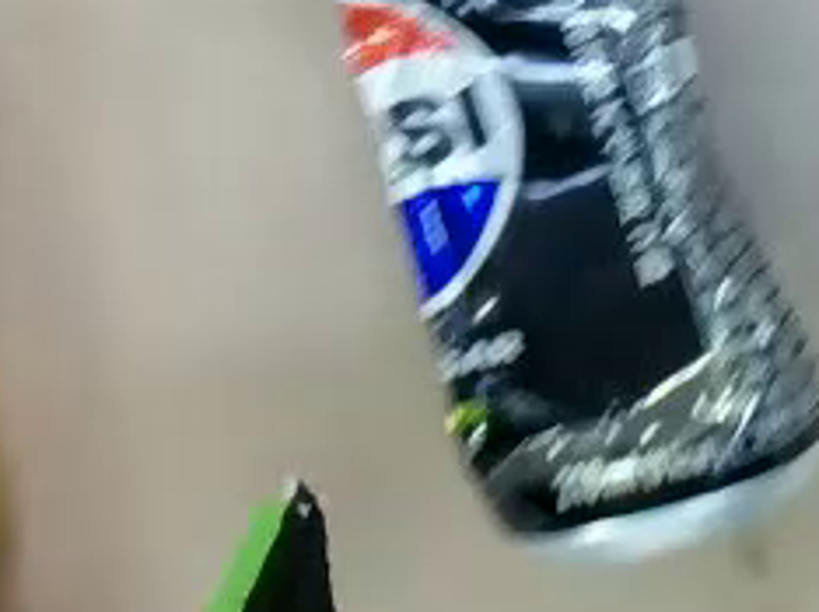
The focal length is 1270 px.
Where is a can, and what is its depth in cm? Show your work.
Position in the image: (547, 110)
Opposite edges: (382, 172), (699, 83)
Apparent size = √((699 - 382)² + (172 - 83)²) = 329 px
Real size ≈ 4.2 cm
Depth = focal length × real size / apparent size = 1270 × 4.2 / 329 = 16.2 cm
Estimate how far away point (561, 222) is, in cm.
15.7
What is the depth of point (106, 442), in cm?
21.5
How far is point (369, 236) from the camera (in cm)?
20.5
